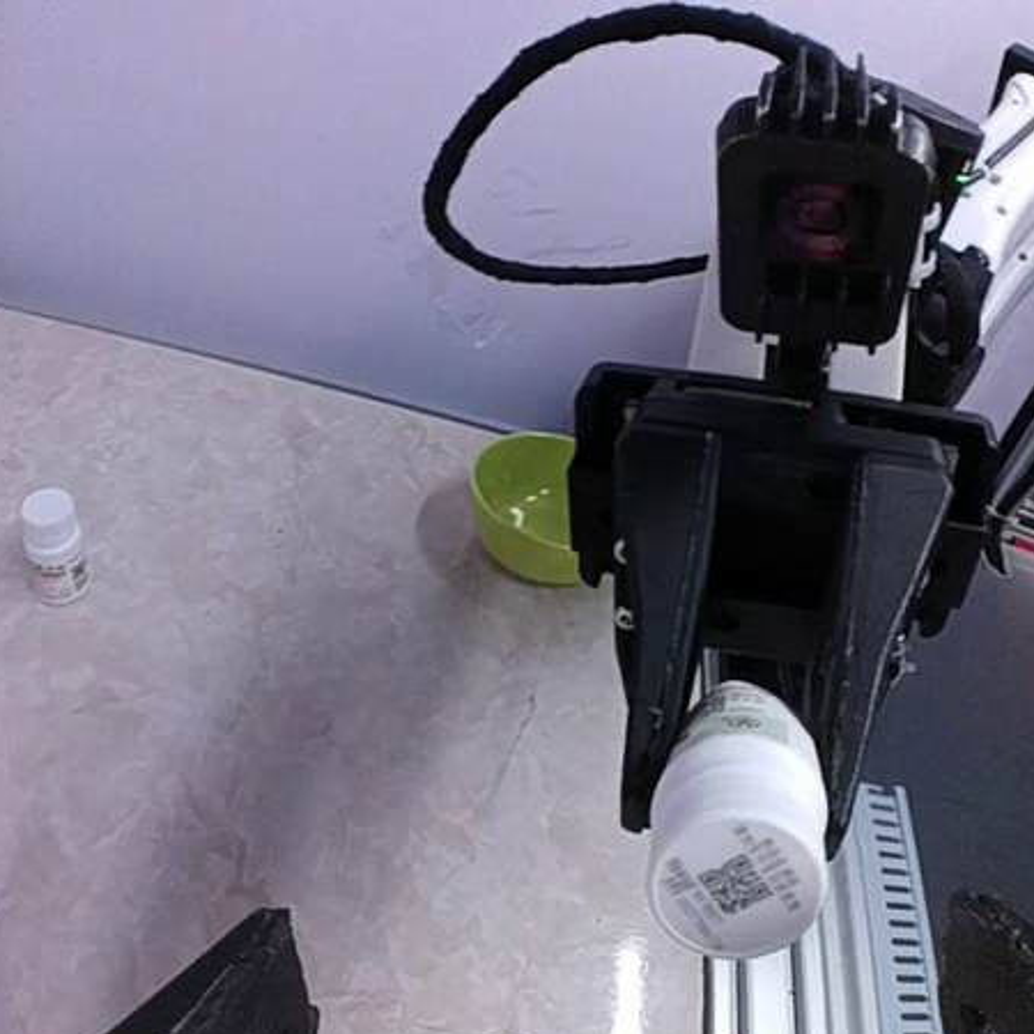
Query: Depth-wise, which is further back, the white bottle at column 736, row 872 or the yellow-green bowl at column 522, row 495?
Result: the yellow-green bowl
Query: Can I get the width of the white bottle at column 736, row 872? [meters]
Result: about 0.025 meters
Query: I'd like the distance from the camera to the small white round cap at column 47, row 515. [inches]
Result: about 13.4 inches
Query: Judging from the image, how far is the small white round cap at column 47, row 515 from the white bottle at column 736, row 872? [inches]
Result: about 15.3 inches
